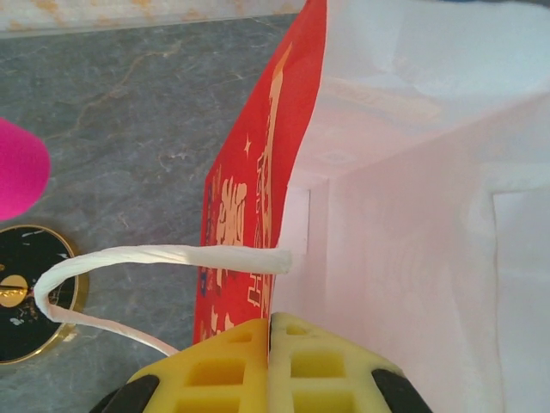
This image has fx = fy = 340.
What is the true 3D distance from the bag at x=412, y=214 to the point at x=179, y=357? Give it in millimeters. Digits only. -> 218
I need the actual distance from the point at x=424, y=212 to the point at x=261, y=340, not the on-screen one. Give it in millimeters. Digits only. -> 201
So how far away from us is the point at x=424, y=212 in this picture? Give it in millimeters. Digits only. -> 241
Which is nearest the camera out of the point at x=53, y=174 and the bag at x=412, y=214? -> bag at x=412, y=214
Measure the straight-line distance from the point at x=53, y=174 to the point at x=205, y=344. Give it in millimeters. Digits only. -> 466
Range to the point at x=205, y=344? Give it in millimeters. Digits only. -> 74
Checking: how far is the point at x=261, y=340 from my camera right now? Give it in millimeters. Digits only. -> 76
Is the point at x=179, y=357 out past 100 mm from the camera? -> no
